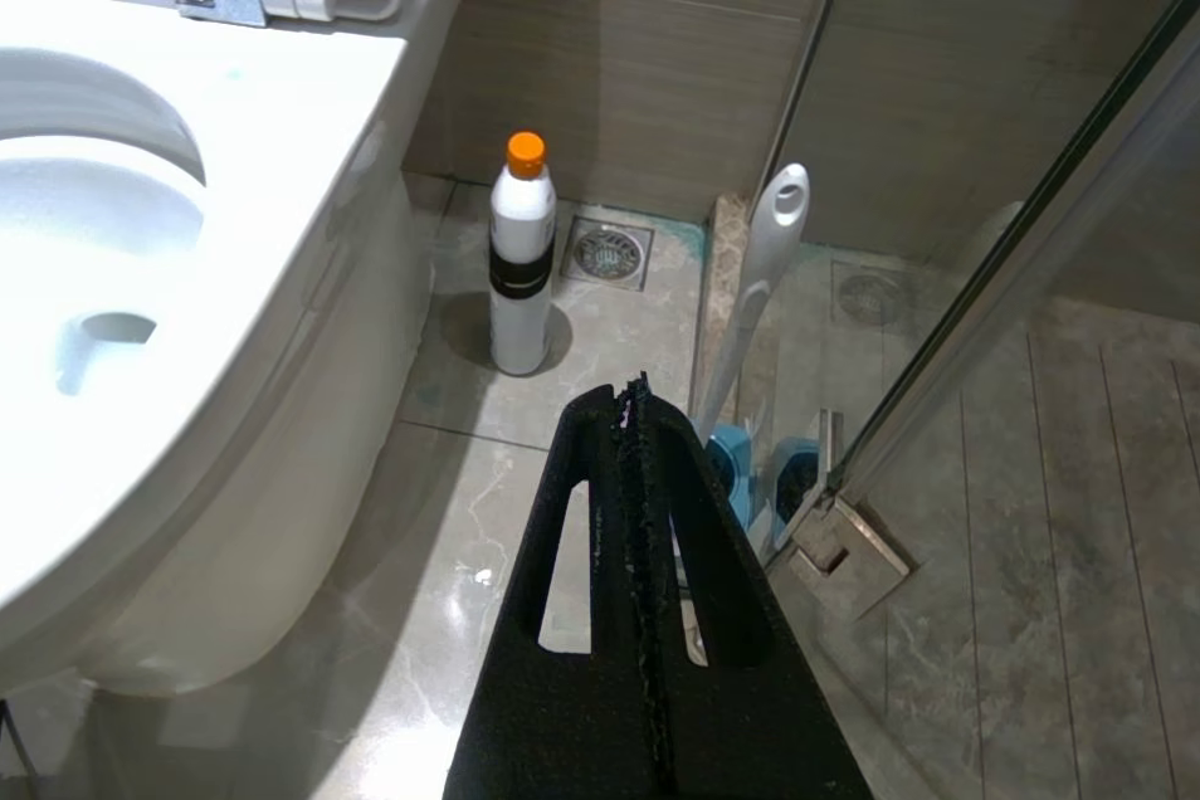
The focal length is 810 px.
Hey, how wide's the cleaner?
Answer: 0.057 meters
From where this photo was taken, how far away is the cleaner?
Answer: 0.674 meters
